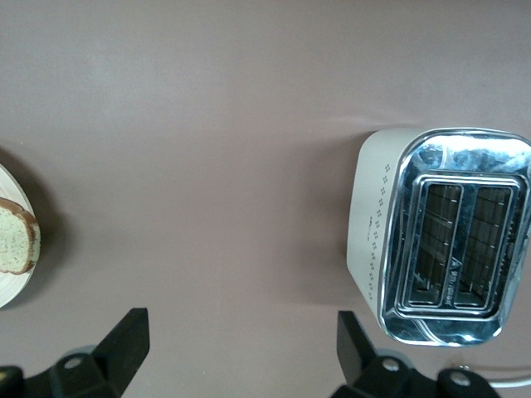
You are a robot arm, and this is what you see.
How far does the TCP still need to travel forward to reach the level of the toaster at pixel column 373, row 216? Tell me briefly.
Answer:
Around 225 mm forward.
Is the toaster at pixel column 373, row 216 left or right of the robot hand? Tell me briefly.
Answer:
Right, judging by the image.
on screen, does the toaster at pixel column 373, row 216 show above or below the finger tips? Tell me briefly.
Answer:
In the image, the toaster at pixel column 373, row 216 is above the finger tips.
